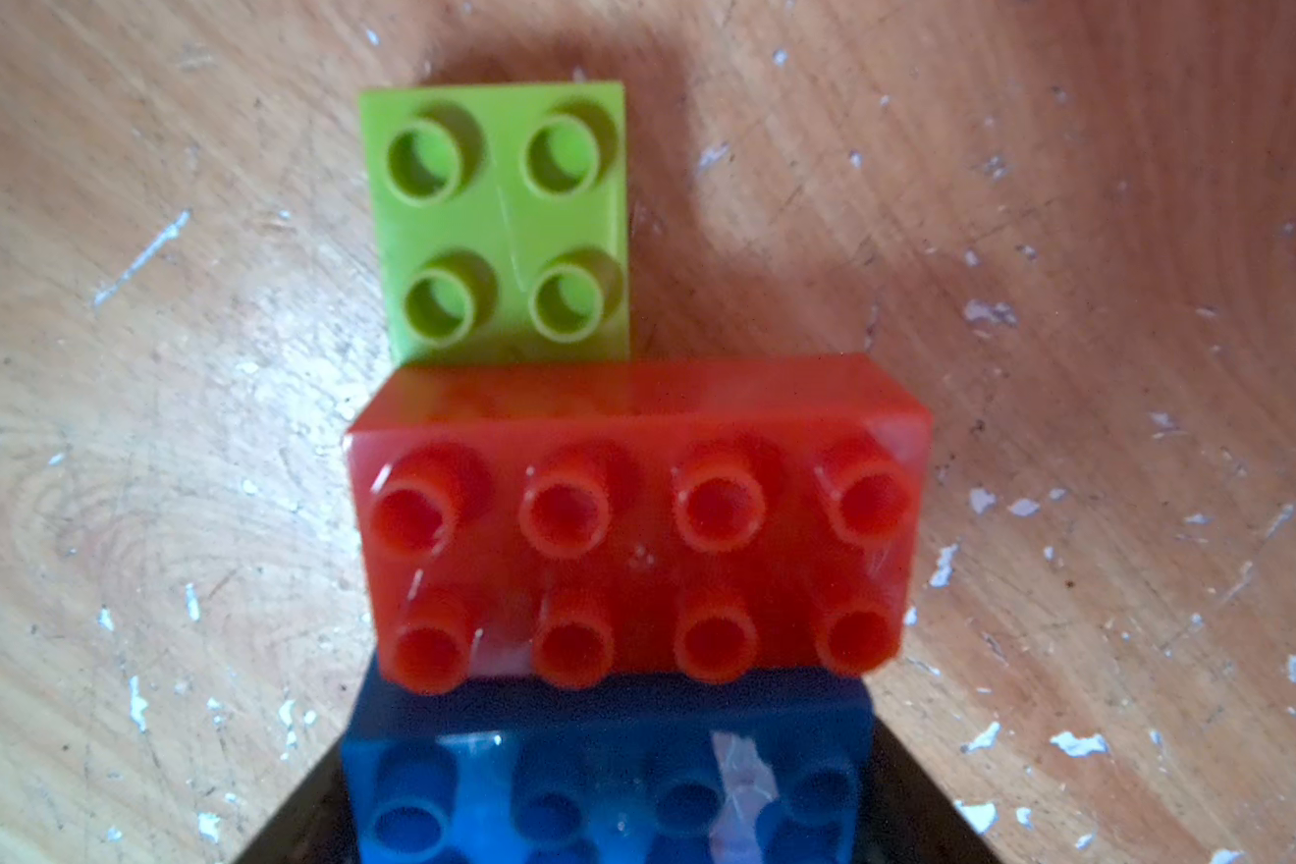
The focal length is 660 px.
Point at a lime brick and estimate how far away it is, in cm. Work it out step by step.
Pixel: (497, 163)
Opposite edges: (375, 229), (627, 220)
Size in pixels = sqrt((627 - 375)**2 + (229 - 220)**2) = 252 px
Physical size ~ 3.2 cm
Depth = focal length * physical size / size in pixels = 660 * 3.2 / 252 = 8.4 cm
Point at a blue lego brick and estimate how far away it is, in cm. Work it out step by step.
Pixel: (700, 756)
Opposite edges: (353, 810), (855, 814)
Size in pixels = sqrt((855 - 353)**2 + (814 - 810)**2) = 502 px
Physical size ~ 5.8 cm
Depth = focal length * physical size / size in pixels = 660 * 5.8 / 502 = 7.6 cm
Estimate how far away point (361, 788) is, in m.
0.074
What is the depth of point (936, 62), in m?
0.096
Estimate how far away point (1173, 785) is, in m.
0.141
